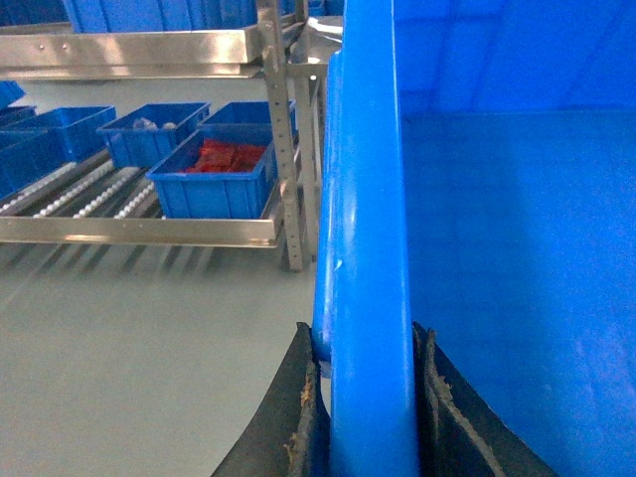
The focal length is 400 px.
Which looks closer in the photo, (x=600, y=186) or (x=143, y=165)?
(x=600, y=186)

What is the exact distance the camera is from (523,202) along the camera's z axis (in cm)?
26.7

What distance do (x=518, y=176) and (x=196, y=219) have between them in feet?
3.562

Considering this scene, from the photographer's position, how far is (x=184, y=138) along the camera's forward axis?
164.7 centimetres

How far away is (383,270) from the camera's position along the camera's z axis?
82mm

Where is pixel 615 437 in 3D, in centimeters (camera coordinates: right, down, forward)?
(14.6, 9.8, 20.4)

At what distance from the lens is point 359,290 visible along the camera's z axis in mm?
80

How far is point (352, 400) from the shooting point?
0.071 m

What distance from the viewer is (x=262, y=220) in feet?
4.006

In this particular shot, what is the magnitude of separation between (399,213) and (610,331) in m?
0.213

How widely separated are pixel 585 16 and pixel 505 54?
0.141ft

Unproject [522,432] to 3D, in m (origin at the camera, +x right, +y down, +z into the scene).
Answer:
(0.100, 0.098, 0.207)

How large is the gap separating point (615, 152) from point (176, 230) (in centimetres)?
117.1

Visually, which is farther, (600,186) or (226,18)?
(226,18)

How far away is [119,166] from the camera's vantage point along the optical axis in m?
1.656

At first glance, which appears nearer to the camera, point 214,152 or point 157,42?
point 157,42

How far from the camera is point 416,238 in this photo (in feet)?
0.854
